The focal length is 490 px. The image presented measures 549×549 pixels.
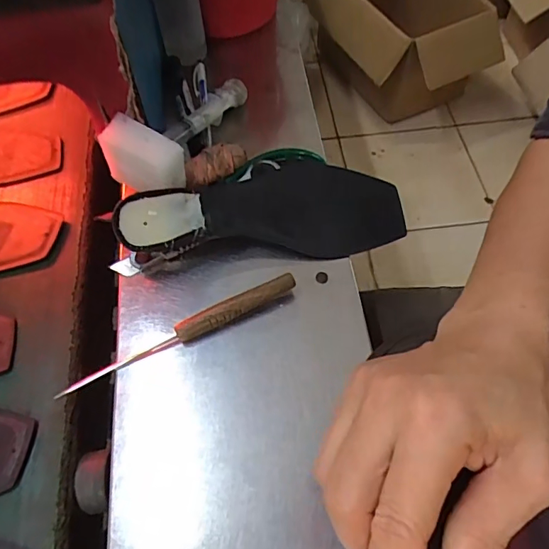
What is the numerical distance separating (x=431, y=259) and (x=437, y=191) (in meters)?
0.290

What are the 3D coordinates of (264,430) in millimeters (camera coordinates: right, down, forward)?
(-7, 111, 347)

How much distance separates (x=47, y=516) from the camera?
335 mm

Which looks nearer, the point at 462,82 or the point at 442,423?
the point at 442,423

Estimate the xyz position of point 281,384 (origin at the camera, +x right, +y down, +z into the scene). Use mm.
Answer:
(6, 82, 365)

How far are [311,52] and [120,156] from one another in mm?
1783

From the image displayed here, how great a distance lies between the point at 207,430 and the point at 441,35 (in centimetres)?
147.3

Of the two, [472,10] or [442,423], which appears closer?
[442,423]

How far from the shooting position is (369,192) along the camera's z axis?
431 mm

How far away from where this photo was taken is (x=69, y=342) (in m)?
0.402

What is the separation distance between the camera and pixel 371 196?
1.415ft

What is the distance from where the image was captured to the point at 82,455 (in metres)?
0.365

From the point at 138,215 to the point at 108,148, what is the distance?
0.063 meters

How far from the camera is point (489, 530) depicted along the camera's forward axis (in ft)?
0.601

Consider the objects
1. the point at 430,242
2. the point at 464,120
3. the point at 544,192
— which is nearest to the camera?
the point at 544,192

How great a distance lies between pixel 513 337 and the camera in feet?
0.711

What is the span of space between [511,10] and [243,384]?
6.656 ft

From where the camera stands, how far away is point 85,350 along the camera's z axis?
398 mm

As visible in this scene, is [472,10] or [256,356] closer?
[256,356]

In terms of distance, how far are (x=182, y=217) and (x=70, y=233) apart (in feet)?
0.422

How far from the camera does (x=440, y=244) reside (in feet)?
4.654

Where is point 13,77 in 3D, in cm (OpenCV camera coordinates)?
(-19.6, -14.7, 36.4)

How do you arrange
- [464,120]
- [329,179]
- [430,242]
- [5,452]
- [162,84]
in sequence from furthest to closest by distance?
[464,120]
[430,242]
[162,84]
[329,179]
[5,452]
